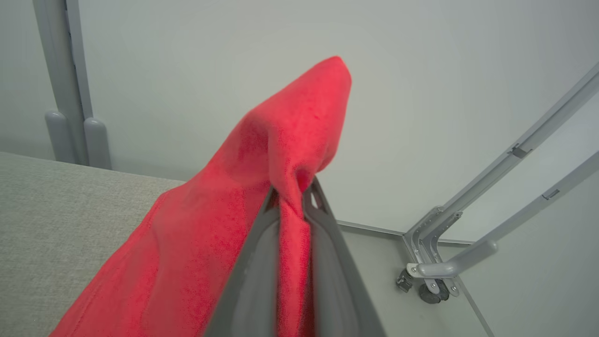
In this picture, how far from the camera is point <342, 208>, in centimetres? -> 77.0 centimetres
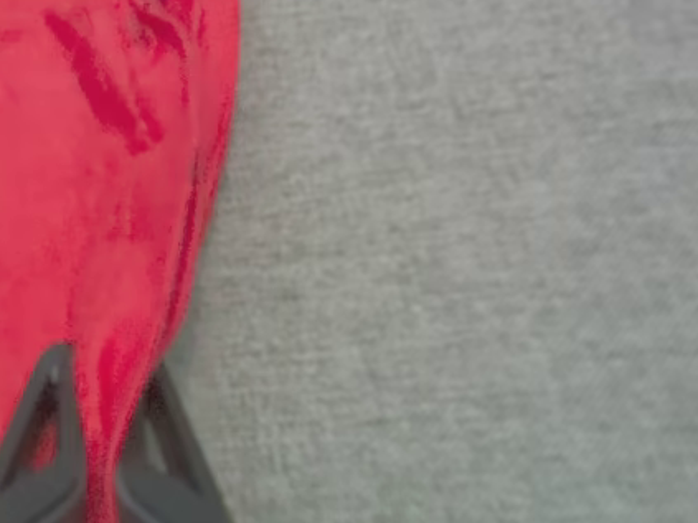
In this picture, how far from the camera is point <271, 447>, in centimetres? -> 10.3 centimetres
